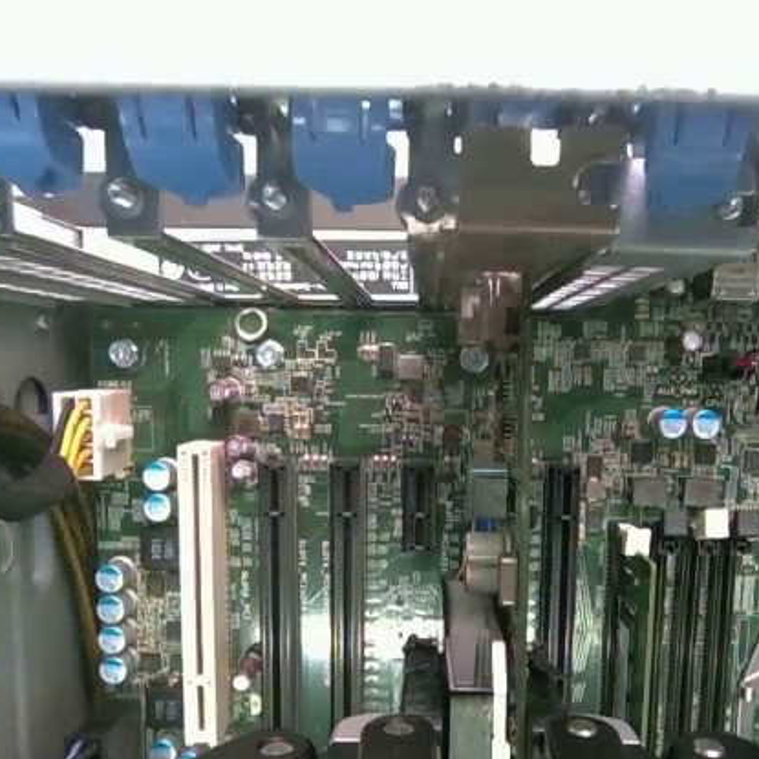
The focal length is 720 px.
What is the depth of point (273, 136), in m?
0.092
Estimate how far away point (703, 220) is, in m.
0.097
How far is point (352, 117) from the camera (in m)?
0.082
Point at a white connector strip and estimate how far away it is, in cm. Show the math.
Pixel: (198, 458)
Endpoints: (182, 594), (227, 592)
Span in the image = sqrt((227 - 182)**2 + (594 - 592)**2) = 45 px
True span ~ 1.3 cm
Depth = focal length * true span / span in the image = 720 * 1.3 / 45 = 20.8 cm
